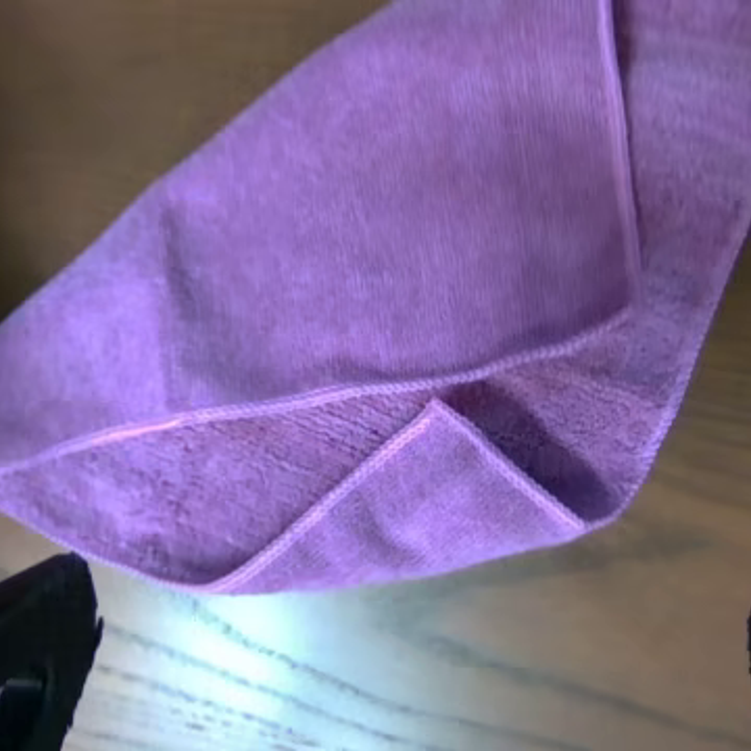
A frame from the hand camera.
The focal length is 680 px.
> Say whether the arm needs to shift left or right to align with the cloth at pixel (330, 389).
left
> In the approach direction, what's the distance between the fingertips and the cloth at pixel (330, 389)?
0.144 m
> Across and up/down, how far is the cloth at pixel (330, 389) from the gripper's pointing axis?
0.032 m left; 0.034 m down
